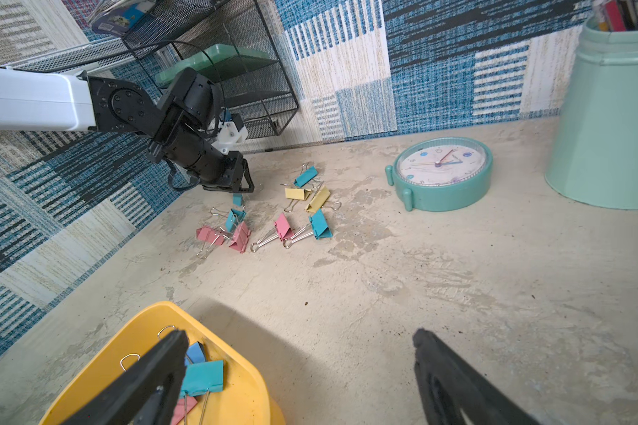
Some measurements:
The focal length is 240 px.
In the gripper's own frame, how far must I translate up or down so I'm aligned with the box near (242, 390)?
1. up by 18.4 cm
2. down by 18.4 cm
2. down by 18.4 cm
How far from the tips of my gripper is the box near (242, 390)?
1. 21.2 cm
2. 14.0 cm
1. 21.2 cm
